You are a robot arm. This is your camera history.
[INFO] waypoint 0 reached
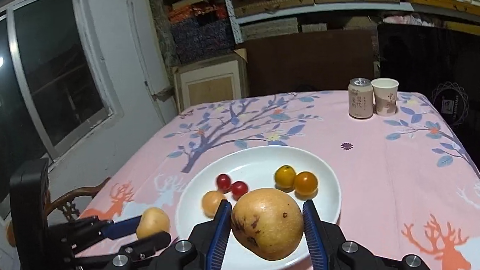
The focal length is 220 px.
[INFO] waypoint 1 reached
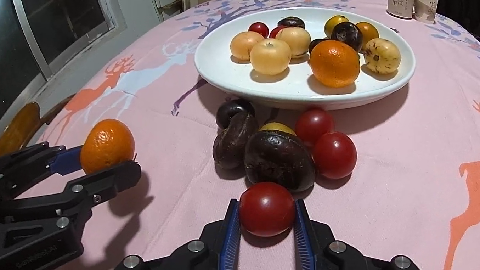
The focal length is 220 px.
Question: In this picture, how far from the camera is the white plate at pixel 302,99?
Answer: 14.7 centimetres

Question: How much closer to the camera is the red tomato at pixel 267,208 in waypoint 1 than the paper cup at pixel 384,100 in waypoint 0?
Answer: 36.3 centimetres

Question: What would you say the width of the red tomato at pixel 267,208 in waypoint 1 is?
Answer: 3.0 centimetres

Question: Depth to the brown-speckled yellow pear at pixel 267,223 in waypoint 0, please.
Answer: 10.5 centimetres

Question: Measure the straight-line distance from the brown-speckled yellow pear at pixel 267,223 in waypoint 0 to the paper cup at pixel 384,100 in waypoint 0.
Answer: 49.2 centimetres

